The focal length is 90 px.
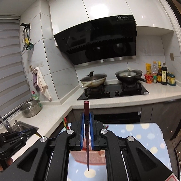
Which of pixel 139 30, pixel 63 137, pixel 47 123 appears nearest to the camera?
pixel 63 137

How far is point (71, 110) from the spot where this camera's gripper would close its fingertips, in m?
0.770

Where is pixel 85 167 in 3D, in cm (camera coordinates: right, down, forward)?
(-1.8, 36.1, 28.3)

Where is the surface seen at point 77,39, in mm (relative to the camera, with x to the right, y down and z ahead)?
(-135, -556, 811)

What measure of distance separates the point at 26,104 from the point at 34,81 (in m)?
0.301

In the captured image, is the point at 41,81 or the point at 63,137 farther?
the point at 41,81

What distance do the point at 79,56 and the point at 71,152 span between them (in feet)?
3.556

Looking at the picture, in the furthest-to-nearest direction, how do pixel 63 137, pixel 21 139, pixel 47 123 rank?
1. pixel 47 123
2. pixel 21 139
3. pixel 63 137

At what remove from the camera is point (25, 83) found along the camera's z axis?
912mm

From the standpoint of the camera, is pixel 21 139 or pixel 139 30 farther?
pixel 139 30

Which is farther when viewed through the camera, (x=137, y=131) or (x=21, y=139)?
(x=137, y=131)

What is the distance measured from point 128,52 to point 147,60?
34.3 cm

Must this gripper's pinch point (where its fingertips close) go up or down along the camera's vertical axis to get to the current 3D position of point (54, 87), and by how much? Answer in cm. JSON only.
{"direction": "up", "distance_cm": 7.3}

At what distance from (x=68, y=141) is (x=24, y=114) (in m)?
0.987

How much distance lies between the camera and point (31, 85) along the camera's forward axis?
935mm

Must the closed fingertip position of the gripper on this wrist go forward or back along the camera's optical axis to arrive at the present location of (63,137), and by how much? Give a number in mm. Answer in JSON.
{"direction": "back", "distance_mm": 63}

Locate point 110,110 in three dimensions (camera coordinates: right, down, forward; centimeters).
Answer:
(18.5, 18.4, 75.6)

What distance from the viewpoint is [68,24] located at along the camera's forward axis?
724mm

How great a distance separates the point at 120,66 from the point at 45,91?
1.016 m

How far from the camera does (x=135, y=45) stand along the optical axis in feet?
2.758

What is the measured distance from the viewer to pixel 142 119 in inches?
27.72

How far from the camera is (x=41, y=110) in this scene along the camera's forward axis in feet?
2.735

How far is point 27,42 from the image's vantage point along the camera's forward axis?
24.93 inches

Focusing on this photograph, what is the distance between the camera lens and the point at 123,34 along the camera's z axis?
0.692 m

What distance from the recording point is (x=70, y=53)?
1.071 metres

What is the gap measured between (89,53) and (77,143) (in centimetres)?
111.5

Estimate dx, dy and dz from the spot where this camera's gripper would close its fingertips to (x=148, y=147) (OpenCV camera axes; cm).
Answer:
(31.2, 24.6, 17.0)
